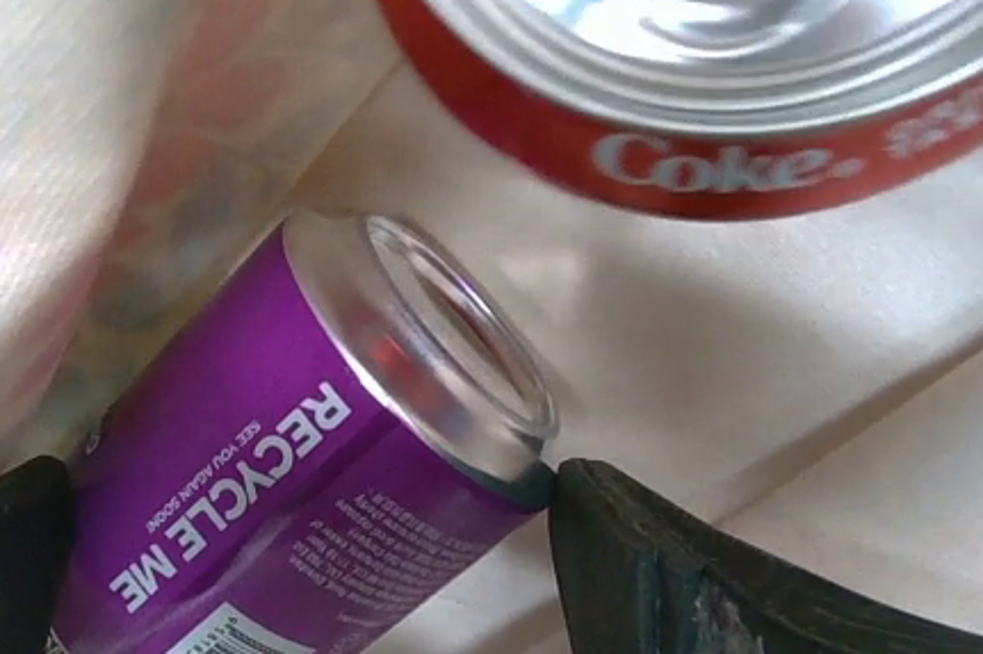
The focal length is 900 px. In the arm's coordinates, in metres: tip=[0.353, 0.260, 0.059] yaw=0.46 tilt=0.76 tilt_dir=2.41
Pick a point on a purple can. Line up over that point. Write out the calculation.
Purple can: at (297, 573)
Going straight down, the gripper lands at: (317, 476)
Offset right in the image ≈ 0.005 m (measured parallel to the ground, though from here the point appears left of the landing spot)
Offset up in the image ≈ -0.008 m
Image right, in the arm's axes = (cos(yaw), sin(yaw)) = (cos(0.46), sin(0.46)) = (0.896, 0.444)
Image up, in the arm's axes = (-sin(yaw), cos(yaw)) = (-0.444, 0.896)
Move = offset right × image right + offset up × image up = 0.005 × (0.896, 0.444) + (-0.008) × (-0.444, 0.896) = (0.008, -0.005) m
Goal = tip + move = (0.353, 0.260) + (0.008, -0.005) = (0.361, 0.255) m
Distance to move = √(0.008² + (-0.005)²) = 0.009 m
Lined up before moving (within 0.02 m)? 0.009 < 0.02, so yes
